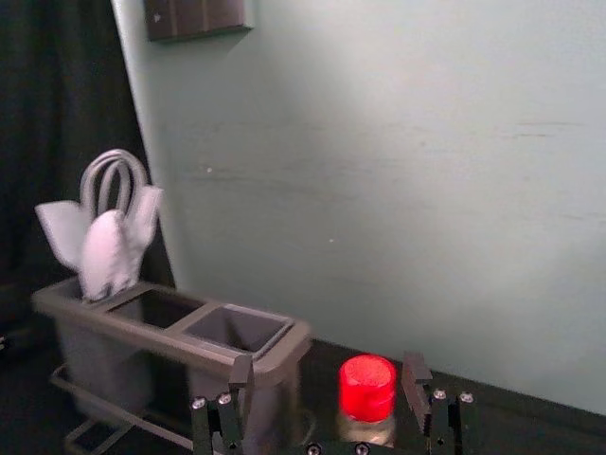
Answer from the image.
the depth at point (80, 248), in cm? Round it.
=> Around 33 cm
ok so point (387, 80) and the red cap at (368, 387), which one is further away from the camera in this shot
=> Point (387, 80)
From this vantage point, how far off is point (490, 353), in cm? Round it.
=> Around 73 cm
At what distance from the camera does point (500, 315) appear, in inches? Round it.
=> Around 28 in
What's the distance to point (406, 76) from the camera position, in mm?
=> Around 658 mm
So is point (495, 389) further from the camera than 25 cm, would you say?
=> Yes
